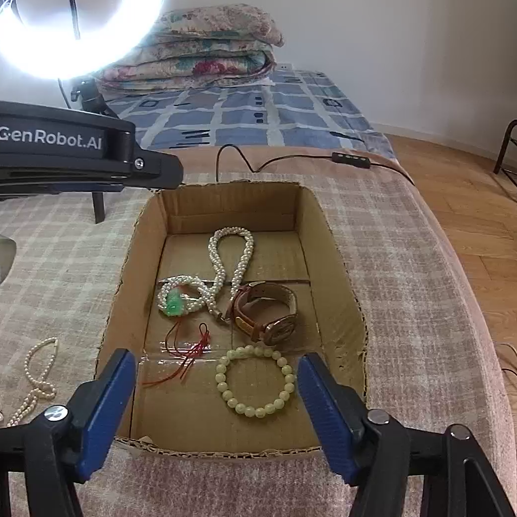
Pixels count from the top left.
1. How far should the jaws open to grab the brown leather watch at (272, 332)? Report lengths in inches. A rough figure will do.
2 inches.
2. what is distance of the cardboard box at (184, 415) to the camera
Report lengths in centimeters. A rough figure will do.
21 centimeters.
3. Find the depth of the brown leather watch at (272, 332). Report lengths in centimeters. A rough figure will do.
23 centimeters.
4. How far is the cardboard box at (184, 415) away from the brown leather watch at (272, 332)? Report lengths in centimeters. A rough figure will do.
9 centimeters.
